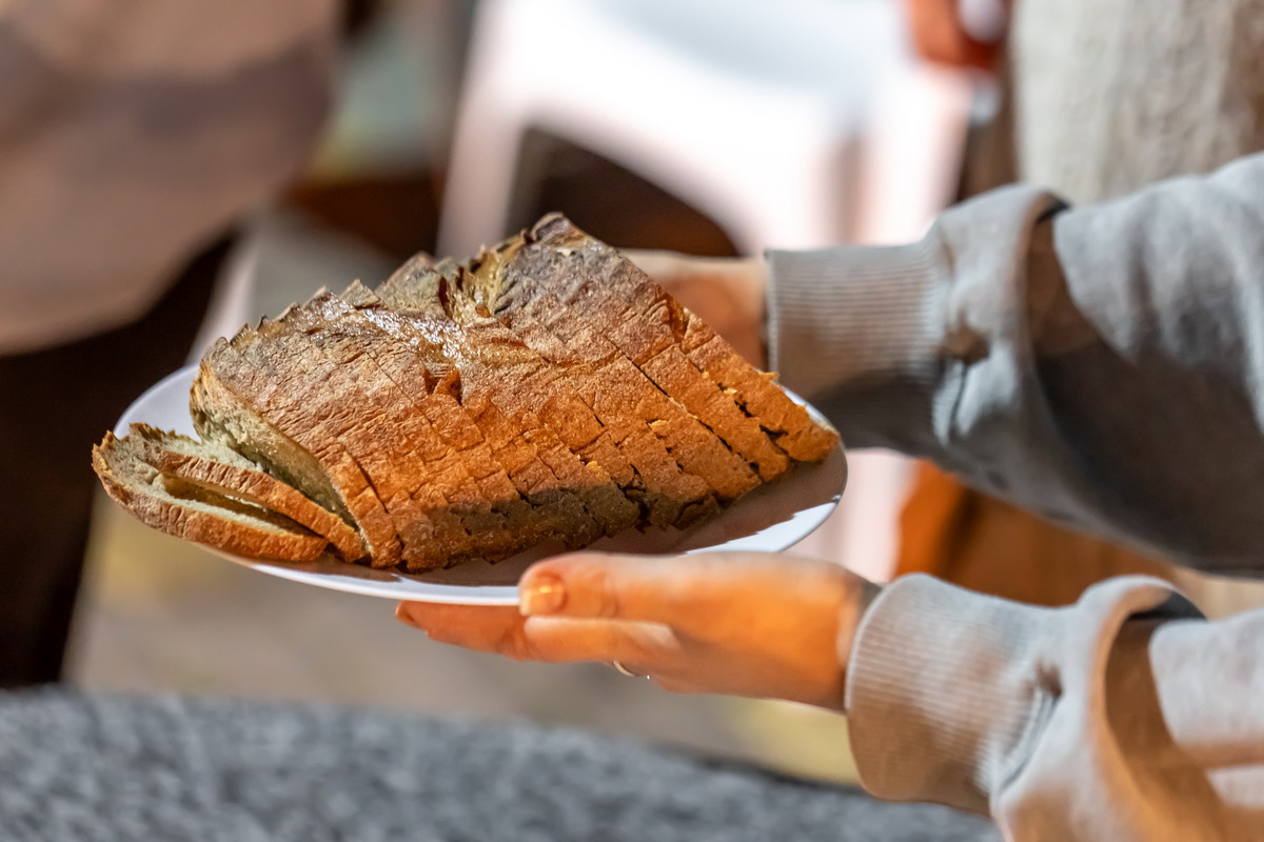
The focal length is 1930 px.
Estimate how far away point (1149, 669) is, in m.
0.649
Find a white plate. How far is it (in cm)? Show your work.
Pixel: (499, 583)
Edges: (115, 432), (808, 533)
Size in the image = √((808 − 115)² + (533 − 432)²) = 700 px
Real size ≈ 25.0 cm
Distance from the camera = focal length × real size ÷ size in the image = 1930 × 25.0 ÷ 700 = 68.9 cm
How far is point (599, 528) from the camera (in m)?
0.702
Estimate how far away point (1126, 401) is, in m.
0.824
